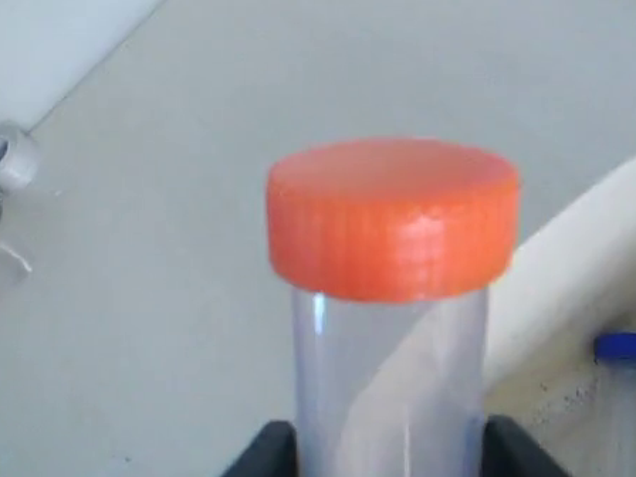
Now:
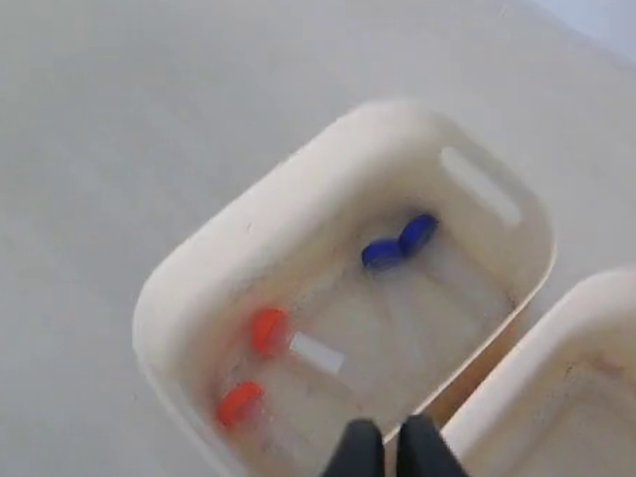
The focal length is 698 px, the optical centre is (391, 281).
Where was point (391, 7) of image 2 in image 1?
out of view
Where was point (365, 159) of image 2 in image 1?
out of view
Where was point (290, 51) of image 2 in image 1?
[523, 42]
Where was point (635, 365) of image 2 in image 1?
out of view
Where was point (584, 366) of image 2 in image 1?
out of view
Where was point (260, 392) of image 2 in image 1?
out of view
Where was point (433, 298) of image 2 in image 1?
out of view
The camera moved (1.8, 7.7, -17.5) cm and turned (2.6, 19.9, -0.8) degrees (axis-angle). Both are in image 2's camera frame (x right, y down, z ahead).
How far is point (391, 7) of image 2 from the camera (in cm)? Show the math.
Same point in image 1: out of view, so can't triangulate
Depth ~ 69.9 cm
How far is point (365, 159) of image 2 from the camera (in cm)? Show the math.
Same point in image 1: out of view, so can't triangulate
Depth ~ 49.5 cm
